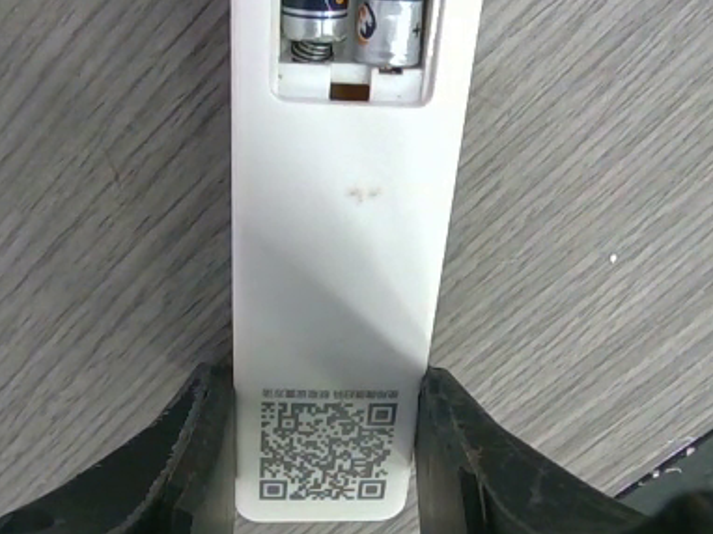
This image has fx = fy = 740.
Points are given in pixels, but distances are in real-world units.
How far is pixel (28, 342) located from pixel (92, 318)? Reply in plain English.
The actual distance between pixel (28, 342) and pixel (92, 318) is close to 1.4 centimetres.
What's the z-distance of pixel (547, 127) from the camera? Reply in plain English.
Pixel (547, 127) sits 13.6 centimetres from the camera.
how far pixel (473, 159) from pixel (364, 183)
Reply in plain English.
The distance from pixel (473, 159) to pixel (364, 183) is 3.2 centimetres.
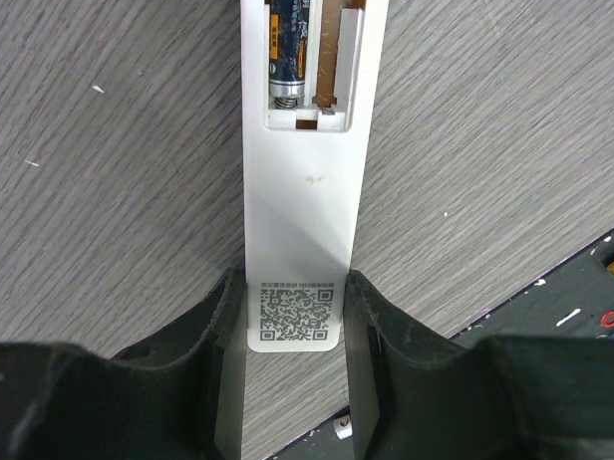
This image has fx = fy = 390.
How far is pixel (294, 421) located from pixel (403, 428)? Reply in plain English.
The actual distance between pixel (294, 421) and pixel (403, 428) is close to 15.7 centimetres.
What's the z-distance of pixel (313, 48) from the camera? Reply in plain English.
Pixel (313, 48) sits 10.0 centimetres from the camera.
how far pixel (472, 252) from pixel (200, 128)
Reply in plain English.
The distance from pixel (472, 252) to pixel (200, 128) is 11.4 centimetres.
